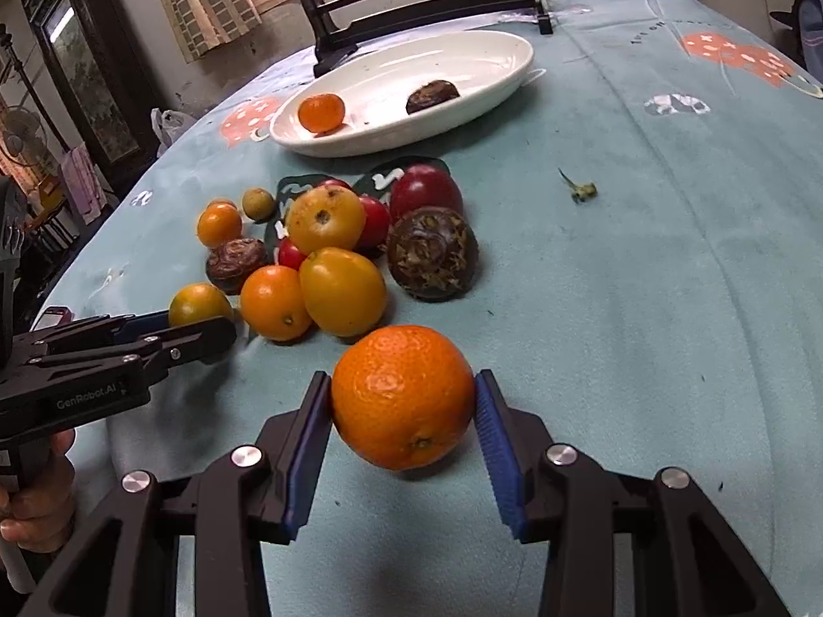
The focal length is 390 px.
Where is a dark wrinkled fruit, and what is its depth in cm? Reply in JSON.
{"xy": [430, 249], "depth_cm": 17.0}
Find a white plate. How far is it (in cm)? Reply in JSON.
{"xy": [487, 64], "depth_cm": 35.0}
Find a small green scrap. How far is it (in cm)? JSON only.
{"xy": [579, 191], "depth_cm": 19.0}
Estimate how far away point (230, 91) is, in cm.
132.9
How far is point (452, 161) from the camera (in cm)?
25.7
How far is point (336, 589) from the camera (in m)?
0.10
